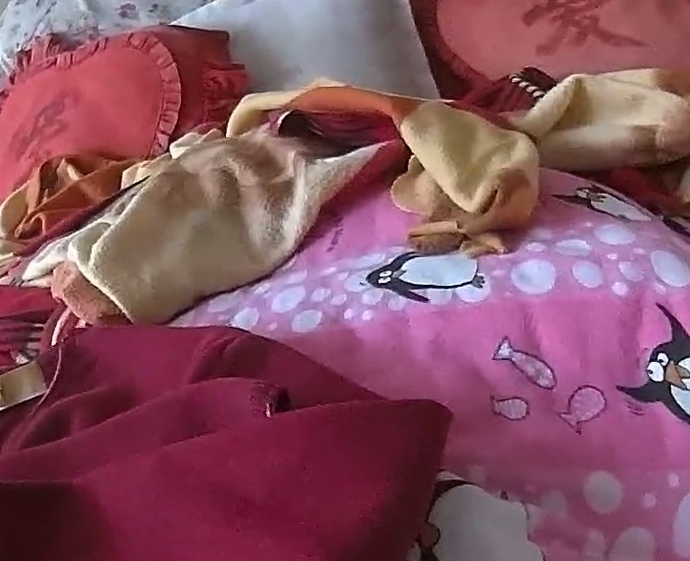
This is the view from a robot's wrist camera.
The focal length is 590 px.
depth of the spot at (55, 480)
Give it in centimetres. 18.6 centimetres
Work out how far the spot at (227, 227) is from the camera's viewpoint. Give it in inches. 12.8 inches
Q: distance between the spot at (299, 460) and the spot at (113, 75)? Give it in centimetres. 56.9 centimetres
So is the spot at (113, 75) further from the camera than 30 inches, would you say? no
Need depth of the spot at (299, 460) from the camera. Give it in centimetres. 15.3 centimetres
